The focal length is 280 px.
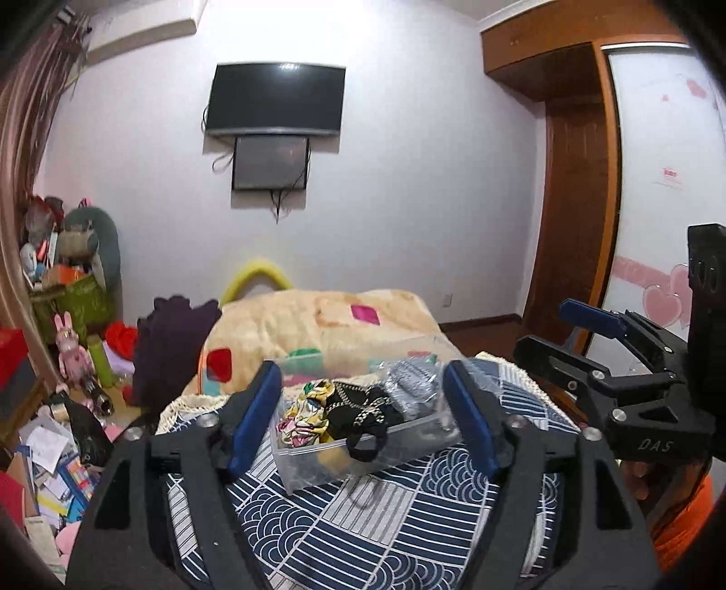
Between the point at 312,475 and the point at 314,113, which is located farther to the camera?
the point at 314,113

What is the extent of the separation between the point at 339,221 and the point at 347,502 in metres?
1.471

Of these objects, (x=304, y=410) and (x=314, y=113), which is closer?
(x=304, y=410)

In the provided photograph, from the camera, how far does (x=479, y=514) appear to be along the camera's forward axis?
0.635ft

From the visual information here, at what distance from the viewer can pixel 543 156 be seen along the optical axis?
5.908ft

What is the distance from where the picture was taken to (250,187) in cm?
126.2

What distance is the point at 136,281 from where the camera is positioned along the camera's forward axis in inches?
48.95

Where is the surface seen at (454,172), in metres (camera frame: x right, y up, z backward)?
(0.602, 0.801, -1.665)

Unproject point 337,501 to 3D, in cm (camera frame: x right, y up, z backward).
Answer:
(-2.6, -20.7, -22.1)

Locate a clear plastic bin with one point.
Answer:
(367, 440)

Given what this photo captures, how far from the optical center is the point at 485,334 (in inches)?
81.97

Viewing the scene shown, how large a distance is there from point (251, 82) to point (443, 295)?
1.848m

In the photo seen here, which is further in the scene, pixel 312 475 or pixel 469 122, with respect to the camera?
pixel 469 122

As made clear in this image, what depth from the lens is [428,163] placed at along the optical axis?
1590 millimetres

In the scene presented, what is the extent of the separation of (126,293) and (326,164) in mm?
1431

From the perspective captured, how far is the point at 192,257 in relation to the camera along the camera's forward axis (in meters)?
1.339

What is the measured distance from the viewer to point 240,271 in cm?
145.9

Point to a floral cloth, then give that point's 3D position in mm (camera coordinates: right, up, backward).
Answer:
(306,413), at (-57, -120, -257)

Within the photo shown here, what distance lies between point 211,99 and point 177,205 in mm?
605
